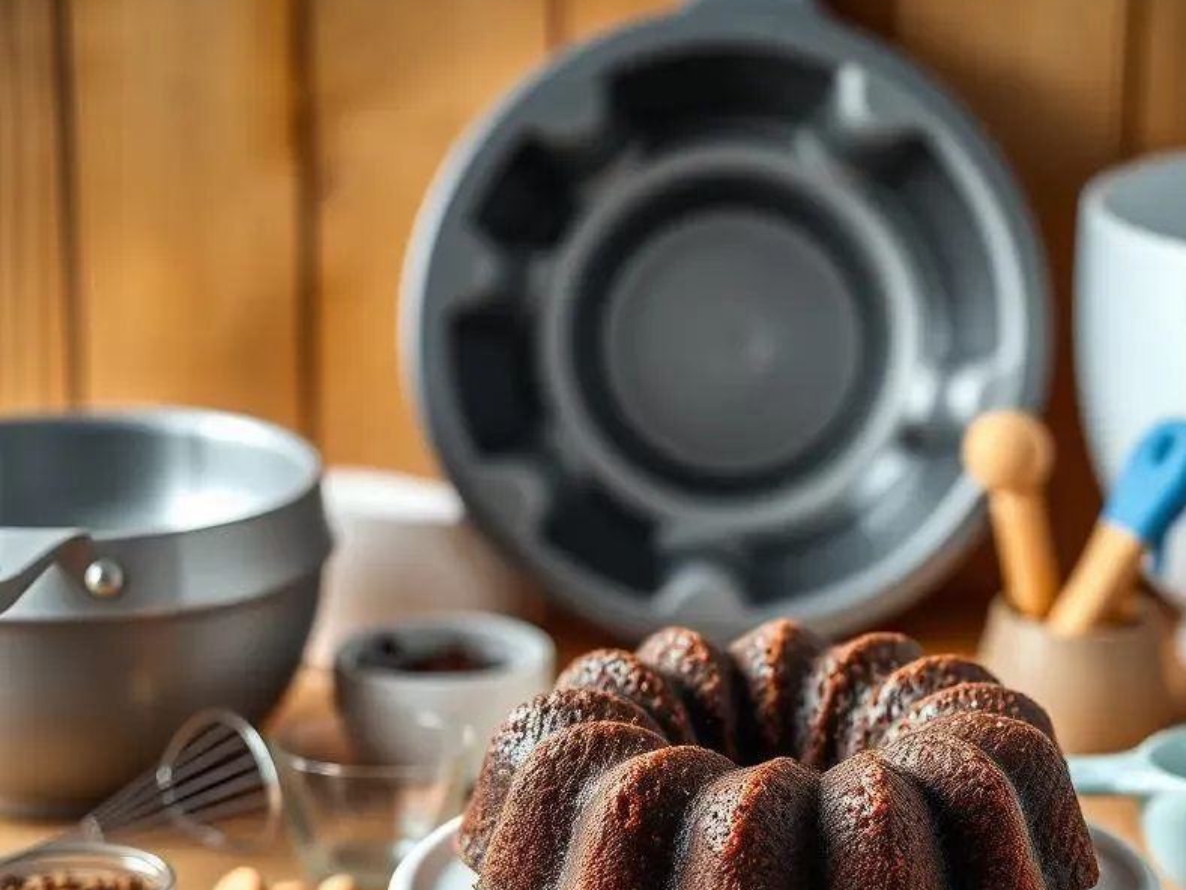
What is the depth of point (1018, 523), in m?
1.518
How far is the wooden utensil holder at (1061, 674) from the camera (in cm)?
148.7
